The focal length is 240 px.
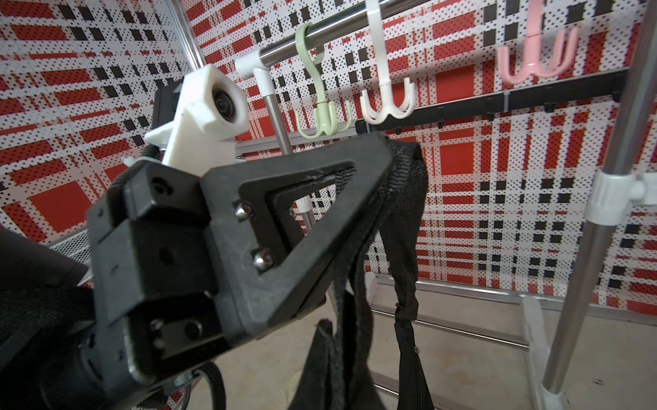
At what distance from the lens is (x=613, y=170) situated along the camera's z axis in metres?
0.227

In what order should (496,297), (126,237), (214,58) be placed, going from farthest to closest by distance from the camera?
(214,58)
(496,297)
(126,237)

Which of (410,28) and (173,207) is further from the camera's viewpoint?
(410,28)

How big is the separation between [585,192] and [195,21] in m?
0.978

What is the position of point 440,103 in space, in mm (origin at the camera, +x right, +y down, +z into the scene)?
(225, -190, 476)

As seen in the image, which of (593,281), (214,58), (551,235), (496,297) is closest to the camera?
(593,281)

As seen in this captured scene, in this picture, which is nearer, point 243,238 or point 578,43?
point 243,238

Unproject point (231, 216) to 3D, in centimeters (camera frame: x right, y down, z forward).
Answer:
(-3.9, 0.4, 9.6)

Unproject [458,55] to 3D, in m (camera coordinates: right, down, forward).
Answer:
(0.242, -0.261, 0.441)

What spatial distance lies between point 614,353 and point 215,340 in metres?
0.720

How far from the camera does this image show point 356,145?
9.9cm

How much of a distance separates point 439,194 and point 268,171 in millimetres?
580

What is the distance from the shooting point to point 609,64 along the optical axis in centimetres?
36.9

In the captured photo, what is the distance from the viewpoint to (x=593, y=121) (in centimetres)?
41.0

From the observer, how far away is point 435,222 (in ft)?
2.096

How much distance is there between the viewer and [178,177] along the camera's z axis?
95 millimetres

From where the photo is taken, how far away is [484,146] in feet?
1.644

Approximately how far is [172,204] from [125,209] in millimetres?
16

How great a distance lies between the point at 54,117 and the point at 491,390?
37.07 inches

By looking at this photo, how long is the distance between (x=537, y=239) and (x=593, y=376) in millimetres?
251

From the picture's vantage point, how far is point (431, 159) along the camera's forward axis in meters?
0.559

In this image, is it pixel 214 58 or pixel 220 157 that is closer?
pixel 220 157

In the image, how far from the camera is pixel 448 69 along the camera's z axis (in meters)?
0.457
